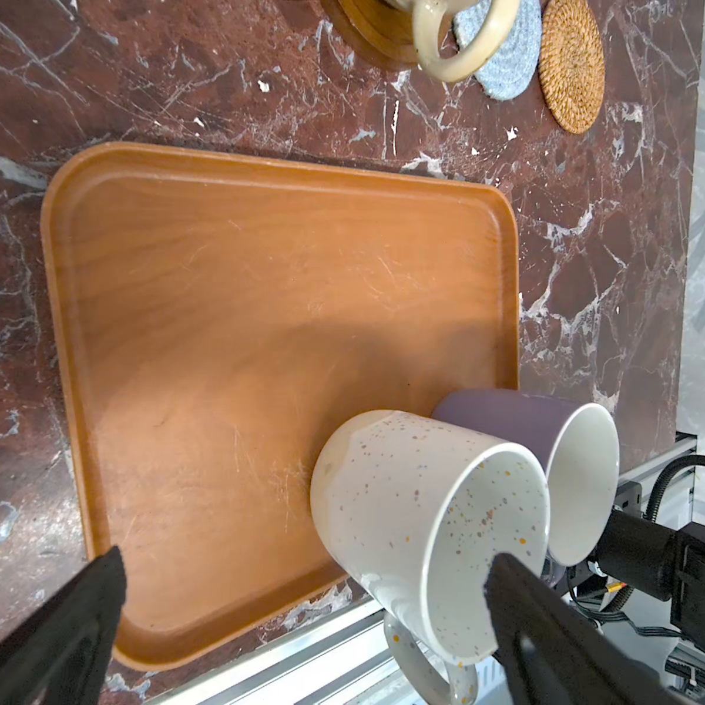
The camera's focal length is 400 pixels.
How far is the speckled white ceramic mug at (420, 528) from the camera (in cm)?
16.2
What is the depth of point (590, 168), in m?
0.383
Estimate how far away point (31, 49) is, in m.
0.155
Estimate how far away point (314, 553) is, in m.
0.237
